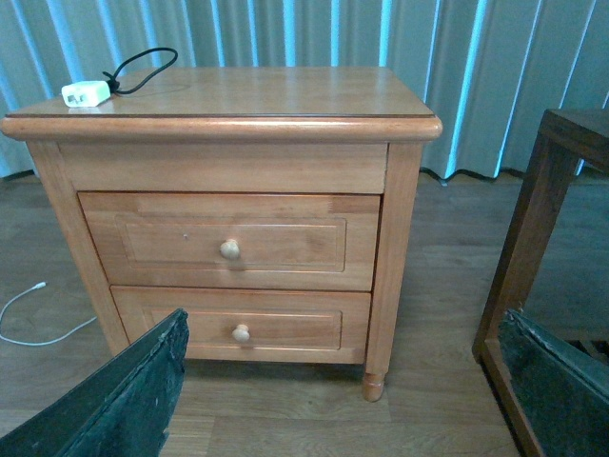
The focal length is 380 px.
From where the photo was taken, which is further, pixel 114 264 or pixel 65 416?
pixel 114 264

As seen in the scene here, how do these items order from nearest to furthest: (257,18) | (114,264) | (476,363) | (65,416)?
(65,416) < (114,264) < (476,363) < (257,18)

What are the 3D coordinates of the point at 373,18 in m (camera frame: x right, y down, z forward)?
(0.222, -0.697, 1.220)

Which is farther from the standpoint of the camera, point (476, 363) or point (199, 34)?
point (199, 34)

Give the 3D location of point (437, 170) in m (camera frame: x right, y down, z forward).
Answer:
(0.508, -0.240, 1.453)

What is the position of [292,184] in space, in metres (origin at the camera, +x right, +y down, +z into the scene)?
(-0.015, -0.057, 0.440)

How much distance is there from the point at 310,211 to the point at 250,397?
398 mm

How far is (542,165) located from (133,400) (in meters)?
0.591

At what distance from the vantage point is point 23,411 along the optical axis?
2.156ft

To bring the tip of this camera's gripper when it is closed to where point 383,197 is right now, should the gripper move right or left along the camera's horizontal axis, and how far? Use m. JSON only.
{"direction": "right", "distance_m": 0.084}

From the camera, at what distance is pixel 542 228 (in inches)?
22.69

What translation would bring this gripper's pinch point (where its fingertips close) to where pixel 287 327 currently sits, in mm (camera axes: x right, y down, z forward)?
(-34, 119, 465)

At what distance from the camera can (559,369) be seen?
0.076 metres

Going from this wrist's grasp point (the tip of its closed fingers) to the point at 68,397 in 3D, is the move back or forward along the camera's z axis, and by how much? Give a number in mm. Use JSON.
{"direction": "back", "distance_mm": 35}

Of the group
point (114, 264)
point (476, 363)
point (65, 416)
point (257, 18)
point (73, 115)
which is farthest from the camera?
point (257, 18)

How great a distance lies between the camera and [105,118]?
40.9 cm

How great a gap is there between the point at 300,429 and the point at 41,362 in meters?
0.538

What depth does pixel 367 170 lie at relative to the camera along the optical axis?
0.427m

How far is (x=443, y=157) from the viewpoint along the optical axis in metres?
1.421

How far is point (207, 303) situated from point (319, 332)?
0.170 m

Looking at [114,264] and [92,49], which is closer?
[114,264]

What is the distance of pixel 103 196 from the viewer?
0.462 m

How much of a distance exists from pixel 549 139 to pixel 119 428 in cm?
58.7

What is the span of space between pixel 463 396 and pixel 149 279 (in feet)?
1.851

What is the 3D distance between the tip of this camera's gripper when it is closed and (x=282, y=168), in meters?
0.345

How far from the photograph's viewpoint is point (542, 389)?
0.079m

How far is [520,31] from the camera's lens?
3.820ft
